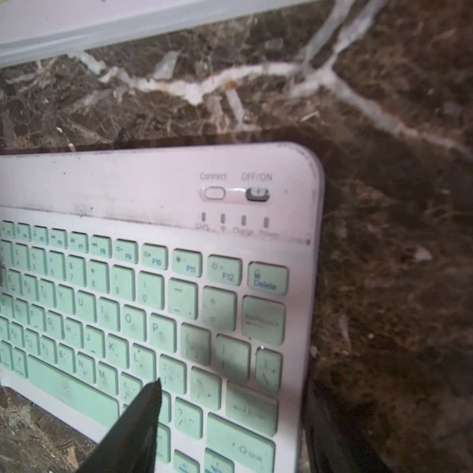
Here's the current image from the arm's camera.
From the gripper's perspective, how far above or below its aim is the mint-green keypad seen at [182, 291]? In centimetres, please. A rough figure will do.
up: 3
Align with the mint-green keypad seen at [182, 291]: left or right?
left
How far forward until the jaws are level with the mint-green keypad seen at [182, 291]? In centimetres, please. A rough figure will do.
2
